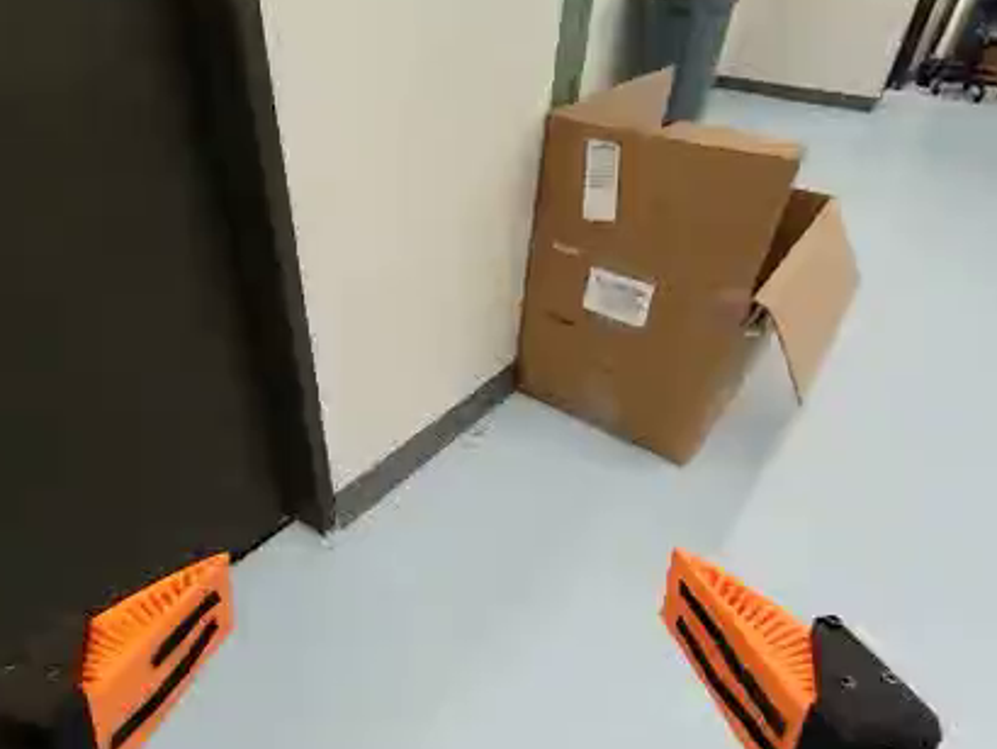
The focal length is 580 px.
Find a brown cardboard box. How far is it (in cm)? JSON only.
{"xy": [682, 251], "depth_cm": 112.5}
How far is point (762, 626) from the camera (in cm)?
13.8
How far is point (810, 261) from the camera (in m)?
1.284
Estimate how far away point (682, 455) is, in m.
1.378
